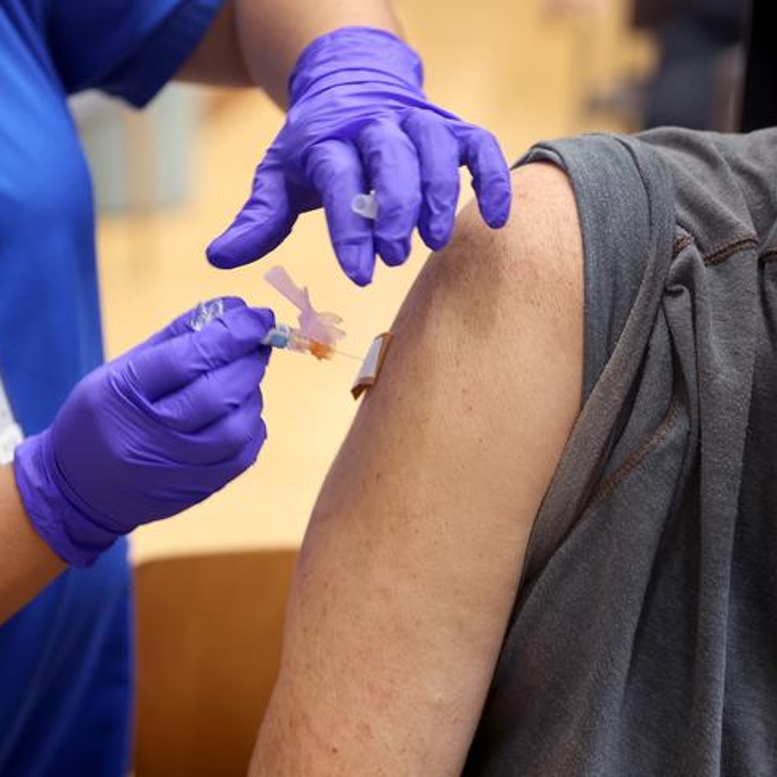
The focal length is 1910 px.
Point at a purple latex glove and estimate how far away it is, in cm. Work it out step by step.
Location: (363, 155)
Endpoints: (207, 250), (484, 129)
Size in pixels = √((484 − 207)² + (250 − 129)²) = 302 px
Actual size ≈ 15.2 cm
Distance = focal length × actual size / size in pixels = 1910 × 15.2 / 302 = 96.1 cm
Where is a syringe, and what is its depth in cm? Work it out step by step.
Location: (300, 343)
Endpoints: (266, 335), (360, 360)
Size in pixels = √((360 − 266)² + (360 − 335)²) = 97 px
Actual size ≈ 4.9 cm
Distance = focal length × actual size / size in pixels = 1910 × 4.9 / 97 = 96.5 cm
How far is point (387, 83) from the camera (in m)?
1.026
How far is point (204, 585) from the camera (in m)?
1.232
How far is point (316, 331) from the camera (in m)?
0.967
